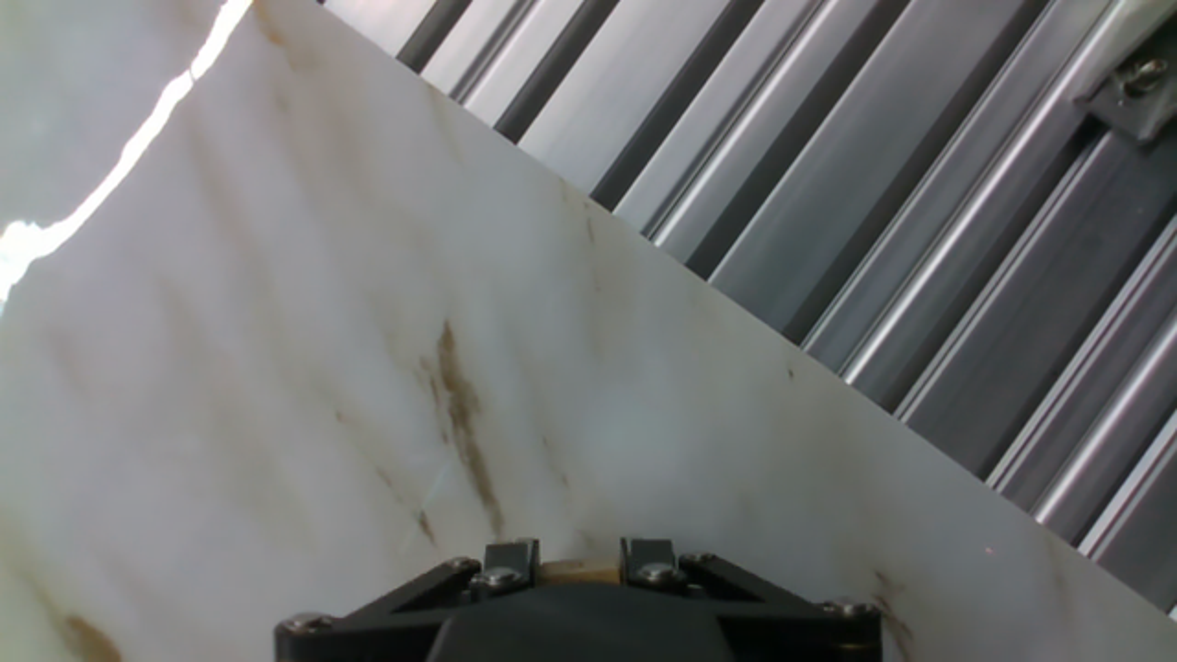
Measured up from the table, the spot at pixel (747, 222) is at 0.000 m.
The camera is 0.279 m above the table.
